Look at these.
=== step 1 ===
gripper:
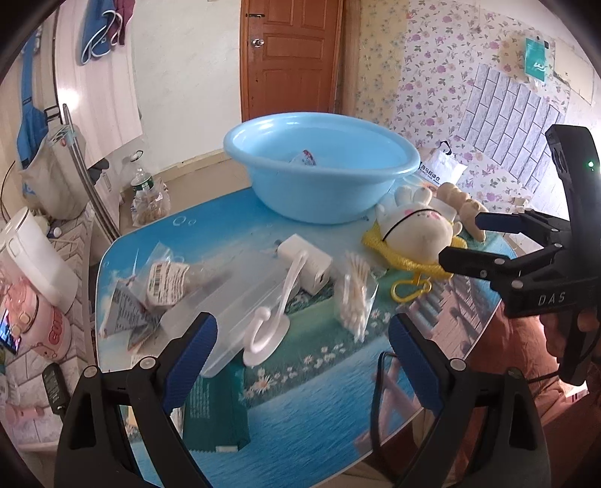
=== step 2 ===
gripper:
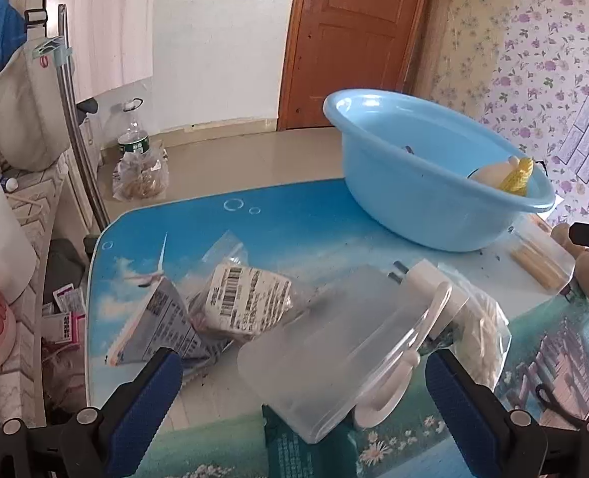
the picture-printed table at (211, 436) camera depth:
139 mm
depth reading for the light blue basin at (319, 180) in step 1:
205 mm
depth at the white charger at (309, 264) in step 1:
192 mm
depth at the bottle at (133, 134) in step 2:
1266 mm
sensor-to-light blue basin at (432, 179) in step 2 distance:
196 mm
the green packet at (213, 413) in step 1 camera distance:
124 mm
